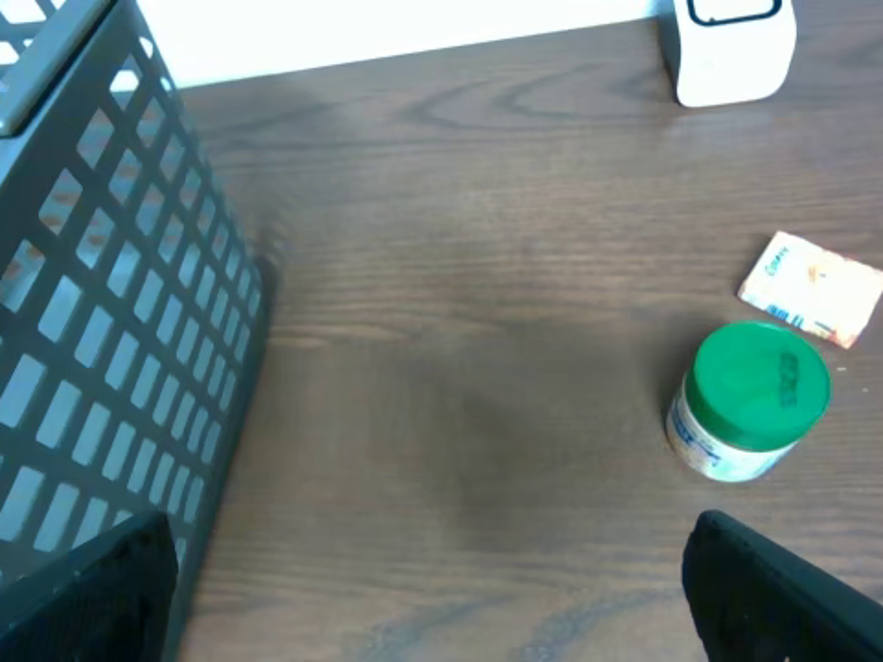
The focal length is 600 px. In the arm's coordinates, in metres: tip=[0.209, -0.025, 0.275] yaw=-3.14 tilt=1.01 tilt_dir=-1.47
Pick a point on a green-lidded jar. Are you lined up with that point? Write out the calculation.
Green-lidded jar: at (749, 403)
Going straight down, the gripper lands at: (495, 653)
Offset right in the picture ≈ 0.135 m
Offset up in the picture ≈ 0.105 m
Picture right, in the arm's axes = (cos(yaw), sin(yaw)) = (cos(-3.14), sin(-3.14)) = (-1.000, -0.002)
Picture up, in the arm's axes = (-sin(yaw), cos(yaw)) = (0.002, -1.000)
Move = offset right × picture right + offset up × picture up = 0.135 × (-1.000, -0.002) + 0.105 × (0.002, -1.000) = (-0.135, -0.105) m
Target = tip + move = (0.209, -0.025) + (-0.135, -0.105) = (0.074, -0.130) m
Length of the move = √((-0.135)² + (-0.105)²) = 0.171 m
Lined up (within 0.02 m)? 0.171 ≥ 0.02, so no
